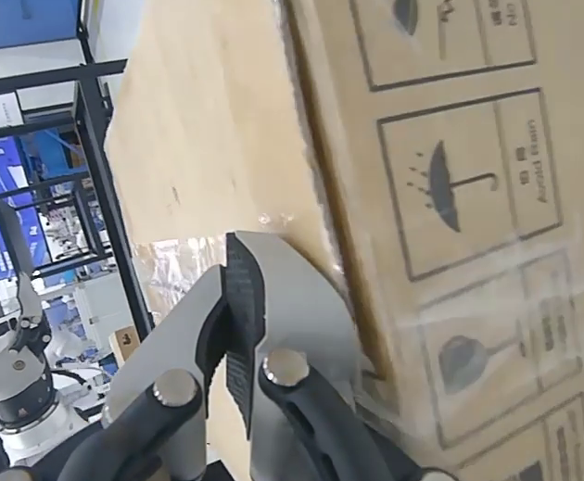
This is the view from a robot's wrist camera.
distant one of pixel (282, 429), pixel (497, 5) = pixel (497, 5)
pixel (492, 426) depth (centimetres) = 11.2
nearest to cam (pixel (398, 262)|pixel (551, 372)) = pixel (398, 262)
